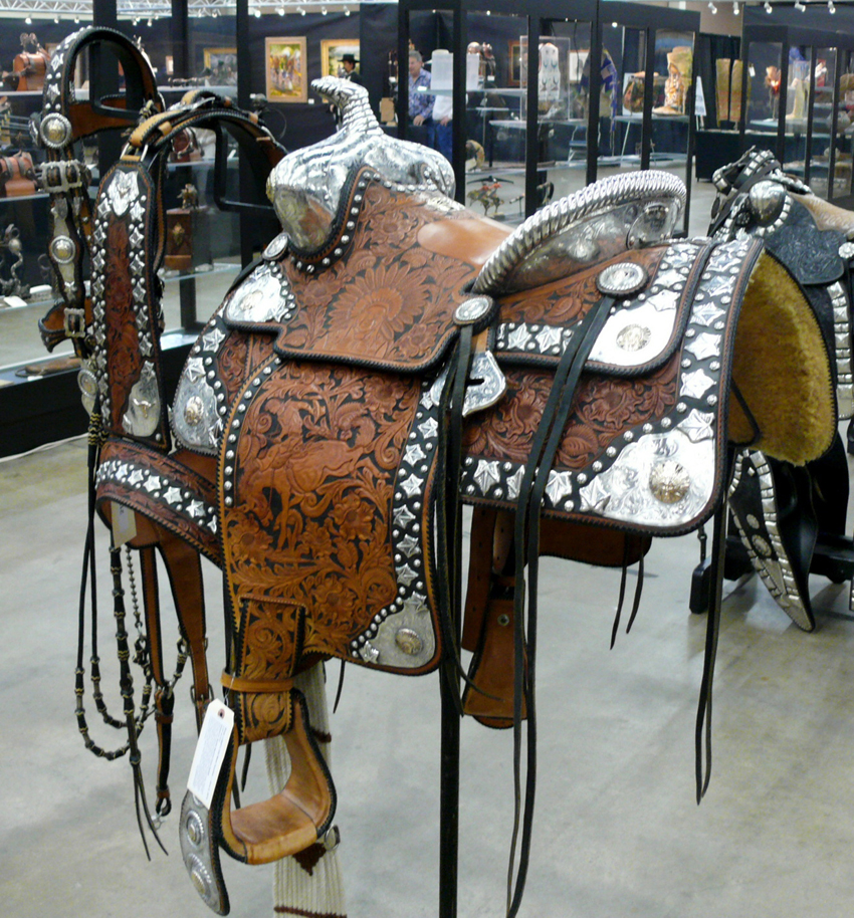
What is the depth value of the stirrup located at (257, 819) in m? No need to be exact.
About 1.8 meters.
The hanging tag located at (210, 751) is how far from the camera in m? No need to be exact.
About 1.8 meters.
Calculate the distance from the stirrup located at (257, 819) to the hanging tag located at (210, 751). (Unit: m) No need to be exact.
About 0.1 meters.
